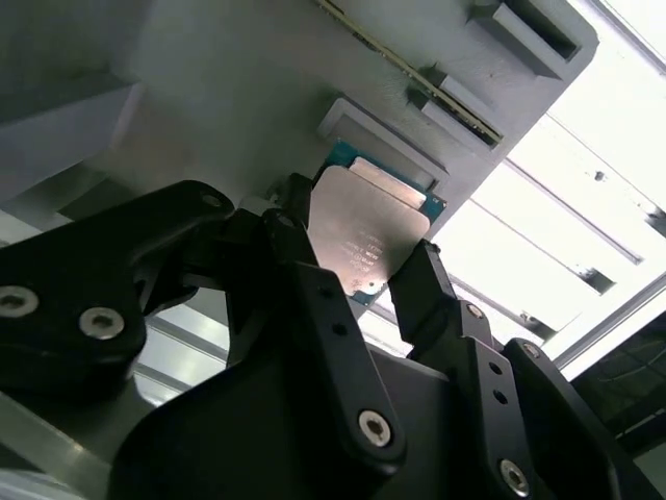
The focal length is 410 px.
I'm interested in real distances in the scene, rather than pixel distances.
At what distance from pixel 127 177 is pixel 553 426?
0.184 m

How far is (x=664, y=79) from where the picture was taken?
17.0cm

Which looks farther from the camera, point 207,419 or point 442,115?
point 442,115

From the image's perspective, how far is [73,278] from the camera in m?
0.067

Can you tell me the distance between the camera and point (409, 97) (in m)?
0.166

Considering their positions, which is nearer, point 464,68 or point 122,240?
point 122,240

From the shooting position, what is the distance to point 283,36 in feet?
0.515

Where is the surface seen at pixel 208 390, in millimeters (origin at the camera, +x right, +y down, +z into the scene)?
(-20, 23, 66)

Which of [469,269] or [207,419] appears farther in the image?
[469,269]

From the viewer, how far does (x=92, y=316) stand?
0.062m

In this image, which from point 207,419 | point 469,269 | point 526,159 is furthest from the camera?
point 469,269

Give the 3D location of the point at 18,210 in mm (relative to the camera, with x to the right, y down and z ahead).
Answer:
(-150, -18, 194)

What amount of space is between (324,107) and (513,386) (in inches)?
4.97

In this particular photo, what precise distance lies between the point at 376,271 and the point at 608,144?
0.411 ft

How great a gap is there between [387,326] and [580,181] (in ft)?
0.396

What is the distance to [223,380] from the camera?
0.069 m

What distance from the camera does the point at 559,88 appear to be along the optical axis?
0.535 feet

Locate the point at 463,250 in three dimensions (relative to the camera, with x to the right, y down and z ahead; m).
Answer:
(0.067, 0.001, 0.207)

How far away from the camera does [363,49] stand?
15.9 cm

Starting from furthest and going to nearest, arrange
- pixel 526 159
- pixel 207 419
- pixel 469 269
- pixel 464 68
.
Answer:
1. pixel 469 269
2. pixel 526 159
3. pixel 464 68
4. pixel 207 419

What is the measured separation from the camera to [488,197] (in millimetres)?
195

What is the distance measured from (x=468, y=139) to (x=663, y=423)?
131.9 cm

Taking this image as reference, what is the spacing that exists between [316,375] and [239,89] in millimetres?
135
